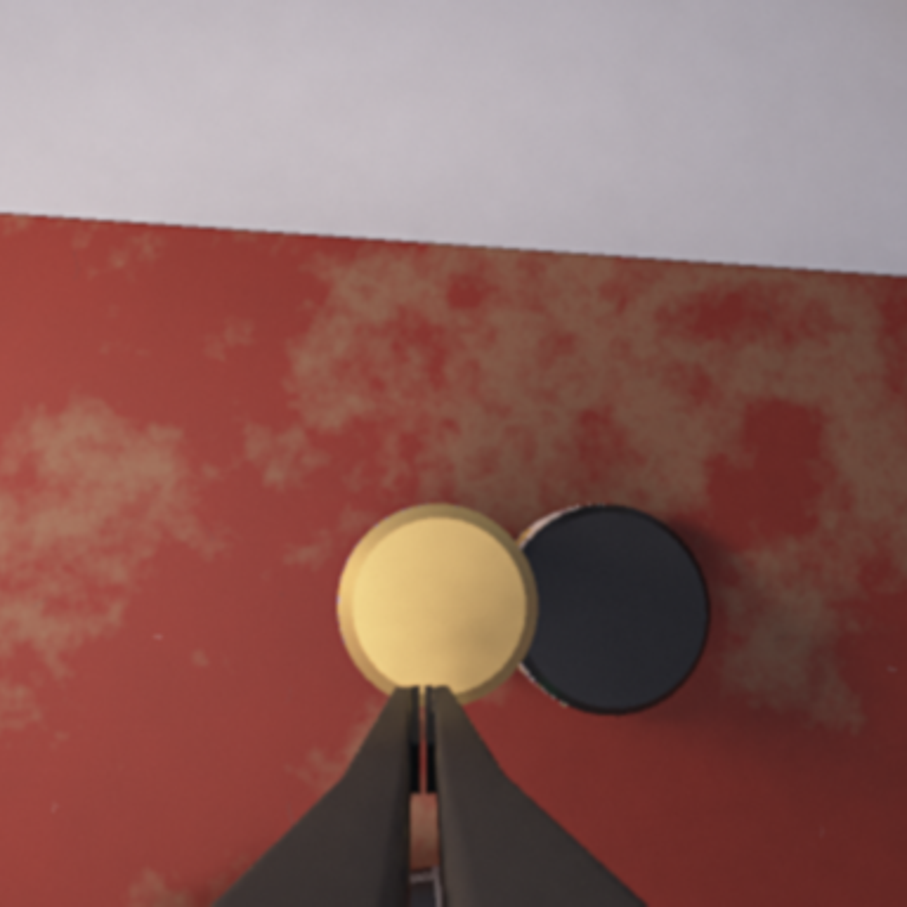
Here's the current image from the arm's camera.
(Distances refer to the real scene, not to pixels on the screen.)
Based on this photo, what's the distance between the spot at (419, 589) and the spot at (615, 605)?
13.0 cm
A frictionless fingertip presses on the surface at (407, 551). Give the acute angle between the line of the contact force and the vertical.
0 degrees
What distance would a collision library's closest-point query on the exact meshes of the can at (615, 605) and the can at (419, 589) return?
0.9 cm
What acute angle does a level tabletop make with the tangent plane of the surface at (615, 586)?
0 degrees
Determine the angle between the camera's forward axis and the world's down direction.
10 degrees
